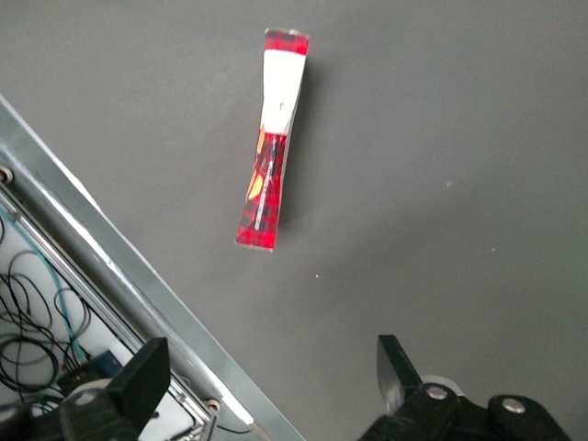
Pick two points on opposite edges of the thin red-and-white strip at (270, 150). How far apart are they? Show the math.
Actual size ≈ 21.0 cm
Endpoints: (257, 248), (287, 31)
Size in pixels = √((287 - 257)² + (248 - 31)²) = 219 px
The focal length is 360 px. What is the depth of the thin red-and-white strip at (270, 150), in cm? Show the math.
Distance from the camera = focal length × actual size / size in pixels = 360 × 21.0 / 219 = 34.5 cm
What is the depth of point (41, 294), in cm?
124.5
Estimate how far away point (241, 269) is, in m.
0.491
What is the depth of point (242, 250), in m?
0.484
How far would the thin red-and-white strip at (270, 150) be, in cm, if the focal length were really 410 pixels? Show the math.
Distance from the camera = focal length × actual size / size in pixels = 410 × 21.0 / 219 = 39.3 cm
